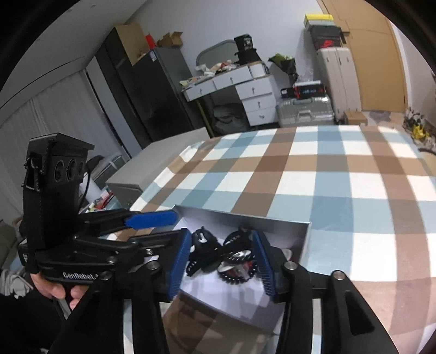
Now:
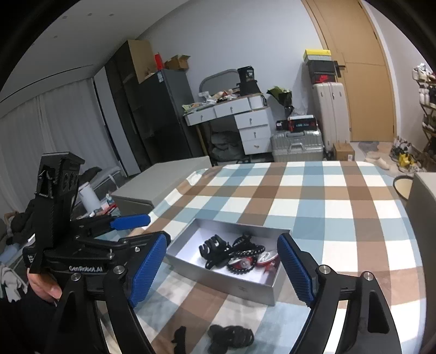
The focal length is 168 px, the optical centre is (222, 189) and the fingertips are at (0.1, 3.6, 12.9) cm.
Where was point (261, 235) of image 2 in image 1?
[264, 229]
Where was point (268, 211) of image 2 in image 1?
[275, 189]
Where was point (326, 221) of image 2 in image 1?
[353, 202]
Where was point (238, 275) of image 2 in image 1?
[232, 285]
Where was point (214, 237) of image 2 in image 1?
[200, 230]
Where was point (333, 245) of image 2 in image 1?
[366, 239]
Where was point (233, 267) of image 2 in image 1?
[225, 274]
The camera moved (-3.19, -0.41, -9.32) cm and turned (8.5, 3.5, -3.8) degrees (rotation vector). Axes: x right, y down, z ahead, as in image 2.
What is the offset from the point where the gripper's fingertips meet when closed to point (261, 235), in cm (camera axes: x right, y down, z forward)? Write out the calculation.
Match in image 1: (264, 229)
Lens distortion: small
Corrected for the turn = (264, 229) rotated by (-8.5, -3.5, 3.8) degrees = (251, 258)
Disparity in y = 258 - 235 = 23 px
Pixels from centre = 258 - 189 = 69 px
Depth = (focal length * move down - pixels from centre * move ahead) / disparity = (168 * (-0.41) - 69 * (-9.32)) / 23 = (-68.88 - (-643.08)) / 23 = 574.2 / 23 = 25.0 cm
Right of the camera: about 6.0 cm
Down from the camera: about 7.1 cm
Offset = (right, down, depth) - fingertips = (6.0, 7.1, 25.0) - (0.1, 3.6, 12.9) = (5.9, 3.5, 12.1) cm
Between the fingers? no
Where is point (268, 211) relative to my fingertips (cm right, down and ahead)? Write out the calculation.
Match in image 1: (275, 189)
Lens distortion: small
Corrected for the turn = (275, 189) rotated by (-8.5, -3.5, 3.8) degrees = (264, 217)
Disparity in y = 217 - 211 = 6 px, too small to triangulate
Estimated depth: about 37.2 cm
Right of the camera: about 10.3 cm
Down from the camera: about 5.1 cm
Offset = (right, down, depth) - fingertips = (10.3, 5.1, 37.2) - (0.1, 3.6, 12.9) = (10.2, 1.5, 24.3) cm
Between the fingers? no
